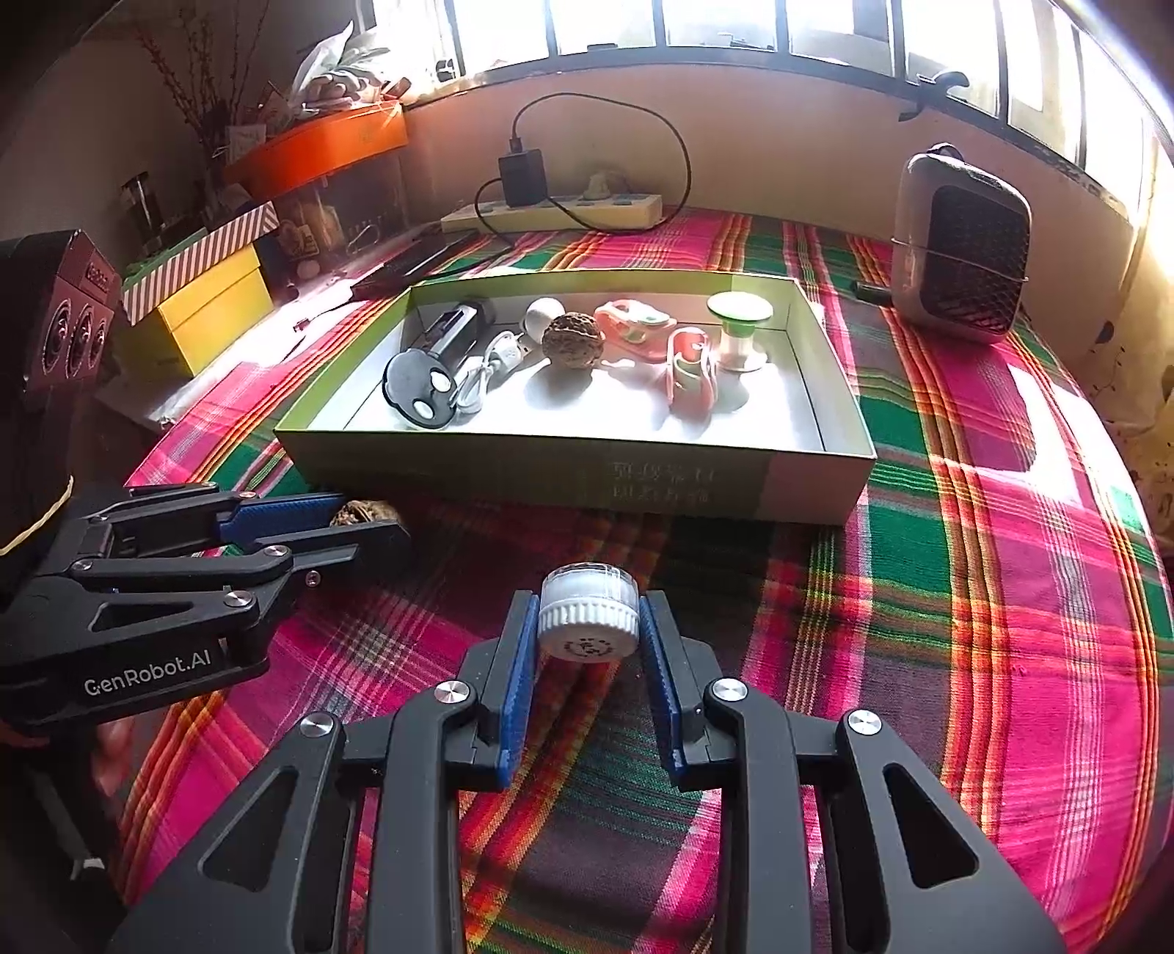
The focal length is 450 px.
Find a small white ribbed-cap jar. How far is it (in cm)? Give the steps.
Position in the image: (588, 616)
Edge pixels: (540, 610), (639, 615)
Size in the image = √((639 − 540)² + (615 − 610)²) = 99 px
True size ≈ 2.5 cm
Depth = focal length × true size / size in the image = 450 × 2.5 / 99 = 11.4 cm
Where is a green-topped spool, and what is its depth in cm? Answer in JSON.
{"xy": [738, 330], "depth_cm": 20.7}
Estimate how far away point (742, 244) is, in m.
0.36
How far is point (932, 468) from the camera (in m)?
0.16
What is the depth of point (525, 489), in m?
0.17
